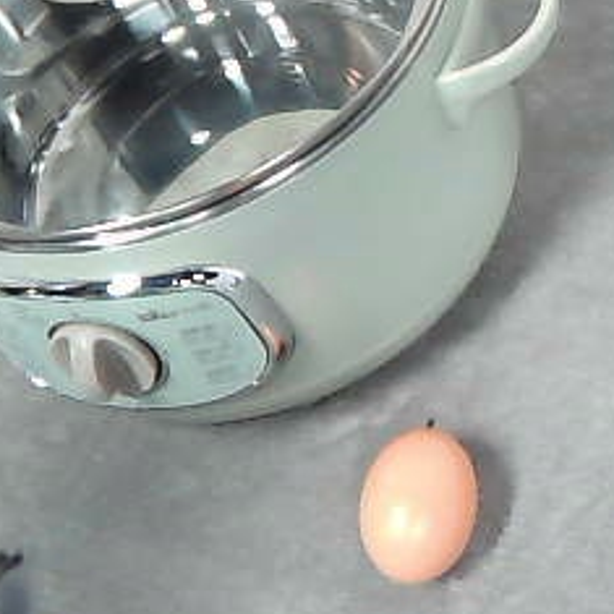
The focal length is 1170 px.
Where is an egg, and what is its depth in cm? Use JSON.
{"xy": [419, 502], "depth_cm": 41.3}
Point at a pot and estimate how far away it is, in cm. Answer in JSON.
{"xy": [367, 257], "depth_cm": 41.5}
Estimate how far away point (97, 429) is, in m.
0.508
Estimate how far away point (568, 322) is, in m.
0.483
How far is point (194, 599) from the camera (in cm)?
45.4
